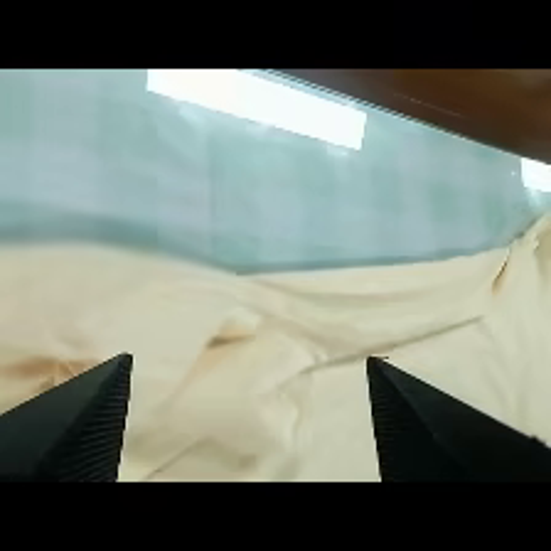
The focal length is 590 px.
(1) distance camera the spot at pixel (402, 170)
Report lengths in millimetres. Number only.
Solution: 521
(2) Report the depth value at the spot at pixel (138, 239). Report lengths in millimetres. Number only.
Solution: 367
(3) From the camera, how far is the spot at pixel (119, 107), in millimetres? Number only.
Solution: 375
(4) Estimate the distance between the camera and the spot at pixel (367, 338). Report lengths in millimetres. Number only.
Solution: 459
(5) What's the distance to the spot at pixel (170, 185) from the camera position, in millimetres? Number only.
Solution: 386
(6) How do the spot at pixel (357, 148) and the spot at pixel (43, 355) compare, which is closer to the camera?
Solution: spot at pixel (43, 355)
